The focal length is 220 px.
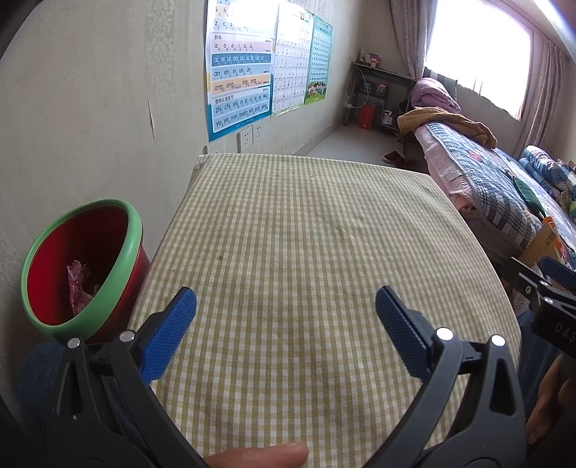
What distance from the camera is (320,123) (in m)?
1.57

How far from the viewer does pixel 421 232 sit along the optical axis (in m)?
0.32

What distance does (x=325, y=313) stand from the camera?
8.36 inches

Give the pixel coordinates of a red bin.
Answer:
(81,266)

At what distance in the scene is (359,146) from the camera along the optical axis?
1.76 m

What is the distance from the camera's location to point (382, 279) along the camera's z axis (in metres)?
0.25

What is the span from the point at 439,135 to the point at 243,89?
922 millimetres

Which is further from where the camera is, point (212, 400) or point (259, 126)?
point (259, 126)

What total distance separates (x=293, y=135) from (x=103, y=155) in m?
1.05

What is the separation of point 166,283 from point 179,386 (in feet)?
0.39

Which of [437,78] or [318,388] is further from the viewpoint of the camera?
[437,78]

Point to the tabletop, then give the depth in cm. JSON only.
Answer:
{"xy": [306, 234], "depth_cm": 29.6}

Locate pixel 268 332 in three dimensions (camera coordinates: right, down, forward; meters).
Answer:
(-0.018, 0.102, 0.194)

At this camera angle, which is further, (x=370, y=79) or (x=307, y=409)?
(x=370, y=79)

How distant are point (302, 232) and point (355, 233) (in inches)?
2.99

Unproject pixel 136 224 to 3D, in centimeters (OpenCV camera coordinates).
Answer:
(-19.1, -0.2, 23.7)

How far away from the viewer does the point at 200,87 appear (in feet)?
1.66

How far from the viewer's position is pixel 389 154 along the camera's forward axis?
156.2 cm

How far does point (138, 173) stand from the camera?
1.472 ft

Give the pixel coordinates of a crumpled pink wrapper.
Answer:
[79,286]
